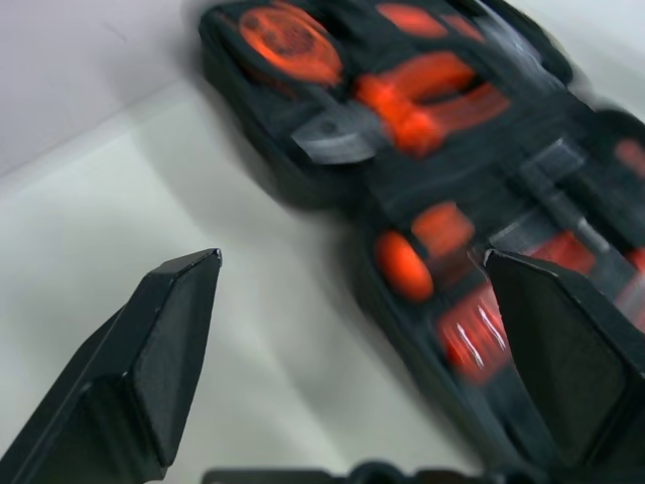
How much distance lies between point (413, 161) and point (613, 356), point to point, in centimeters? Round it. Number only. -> 13
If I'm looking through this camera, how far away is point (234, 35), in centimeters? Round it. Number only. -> 19
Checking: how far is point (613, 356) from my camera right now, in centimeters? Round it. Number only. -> 6
